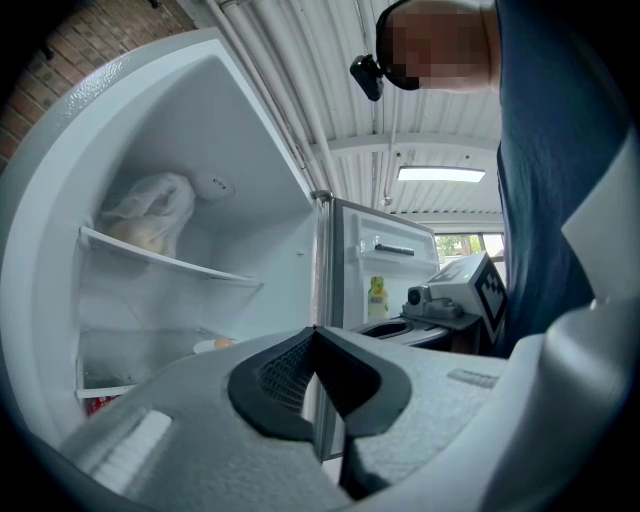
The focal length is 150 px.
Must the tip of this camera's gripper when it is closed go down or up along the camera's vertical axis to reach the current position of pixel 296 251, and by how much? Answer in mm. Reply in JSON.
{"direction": "up", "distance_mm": 64}

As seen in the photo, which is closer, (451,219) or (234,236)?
(234,236)

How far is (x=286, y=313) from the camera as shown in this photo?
389 mm

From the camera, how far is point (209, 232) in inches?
20.43

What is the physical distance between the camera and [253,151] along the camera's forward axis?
9.53 inches

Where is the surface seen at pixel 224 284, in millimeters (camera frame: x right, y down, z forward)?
(-334, 103, 476)

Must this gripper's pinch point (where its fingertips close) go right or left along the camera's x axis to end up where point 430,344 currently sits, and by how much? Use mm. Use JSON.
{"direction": "right", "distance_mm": 77}

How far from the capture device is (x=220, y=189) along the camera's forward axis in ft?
1.063

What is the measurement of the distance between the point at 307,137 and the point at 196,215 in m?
1.579

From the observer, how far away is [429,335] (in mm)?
93

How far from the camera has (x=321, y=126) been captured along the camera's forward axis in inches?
44.83

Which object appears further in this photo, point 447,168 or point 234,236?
point 447,168

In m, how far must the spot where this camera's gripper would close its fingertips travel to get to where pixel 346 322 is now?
0.273

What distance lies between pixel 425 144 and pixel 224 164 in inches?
80.16

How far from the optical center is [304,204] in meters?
0.425

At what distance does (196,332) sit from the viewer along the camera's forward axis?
435mm

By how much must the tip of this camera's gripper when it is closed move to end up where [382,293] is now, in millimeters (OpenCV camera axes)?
(139, 36, 221)

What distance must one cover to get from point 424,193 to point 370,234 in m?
2.858

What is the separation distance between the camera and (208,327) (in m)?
0.452

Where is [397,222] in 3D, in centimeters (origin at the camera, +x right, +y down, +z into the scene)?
(27.7, -11.6, 49.4)

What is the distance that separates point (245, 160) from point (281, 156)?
7.6cm

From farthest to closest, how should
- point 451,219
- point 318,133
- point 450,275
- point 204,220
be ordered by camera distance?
point 451,219 → point 318,133 → point 204,220 → point 450,275

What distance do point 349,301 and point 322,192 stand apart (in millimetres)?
335

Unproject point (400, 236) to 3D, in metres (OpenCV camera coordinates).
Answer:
(0.282, -0.066, 0.487)

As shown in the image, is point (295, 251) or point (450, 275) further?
point (295, 251)

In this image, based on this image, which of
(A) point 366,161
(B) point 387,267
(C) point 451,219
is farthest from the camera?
(C) point 451,219

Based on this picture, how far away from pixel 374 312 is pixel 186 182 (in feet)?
1.710
